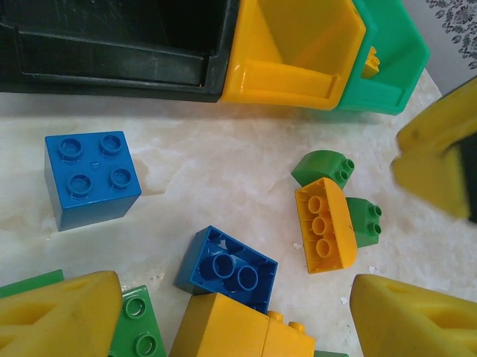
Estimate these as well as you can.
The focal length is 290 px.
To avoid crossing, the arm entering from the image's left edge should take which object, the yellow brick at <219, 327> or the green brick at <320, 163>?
The yellow brick

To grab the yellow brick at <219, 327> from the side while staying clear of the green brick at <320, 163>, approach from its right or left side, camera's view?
Left

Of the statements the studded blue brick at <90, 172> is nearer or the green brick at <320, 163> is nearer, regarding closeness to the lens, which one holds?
The studded blue brick is nearer

